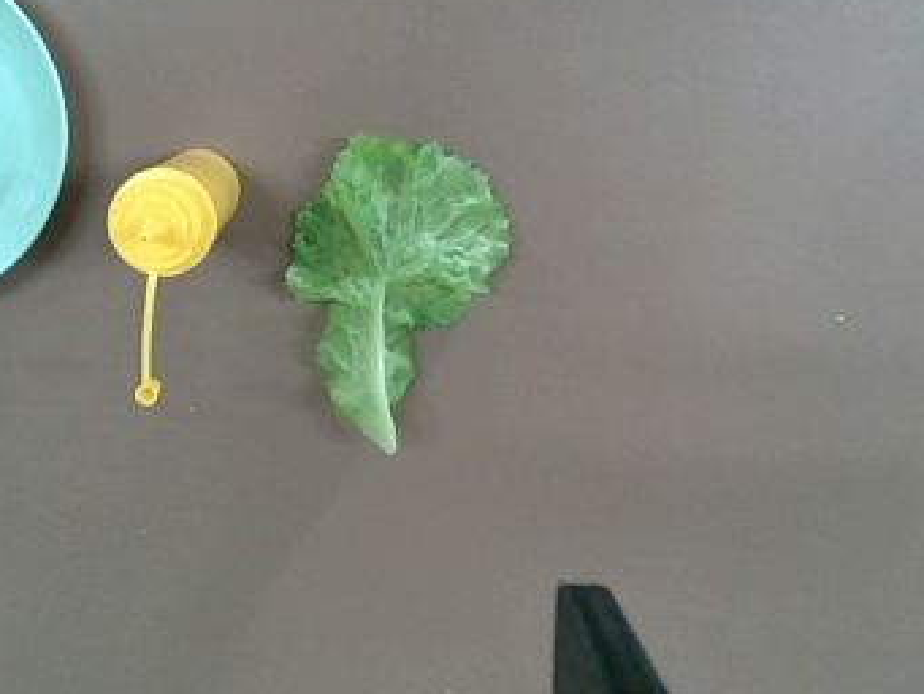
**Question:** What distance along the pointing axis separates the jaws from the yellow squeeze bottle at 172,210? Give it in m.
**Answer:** ~0.291 metres

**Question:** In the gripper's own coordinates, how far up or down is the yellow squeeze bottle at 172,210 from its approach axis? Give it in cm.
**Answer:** 3.3 centimetres up

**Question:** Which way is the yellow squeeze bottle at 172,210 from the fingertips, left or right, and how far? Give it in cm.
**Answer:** 5.2 centimetres left

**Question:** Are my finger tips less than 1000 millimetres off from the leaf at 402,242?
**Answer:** yes

